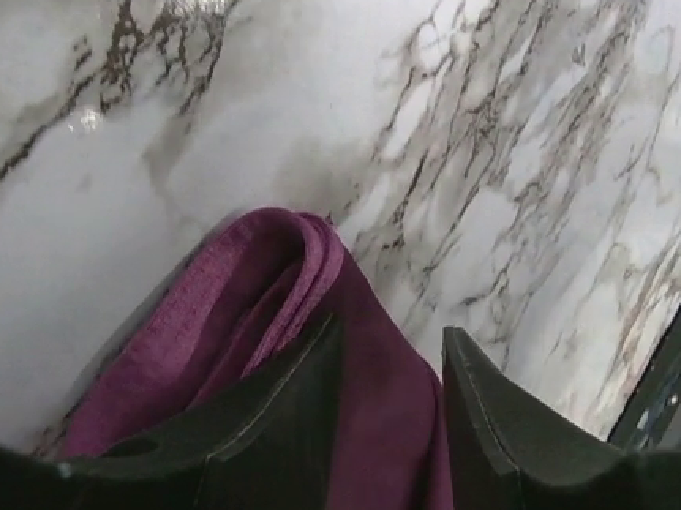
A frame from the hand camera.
- From the camera's point of view, which is nearer: pixel <345, 117> or the case at pixel <372, 507>?
- Pixel <345, 117>.
- Which sits closer to the camera, pixel <8, 103> or pixel <591, 112>, in this frame?
- Pixel <8, 103>.
- Depth reading at pixel <111, 363>? Round it.
- 12 cm.
- How far back from the lens is pixel <29, 117>? Round it.
- 10 cm.
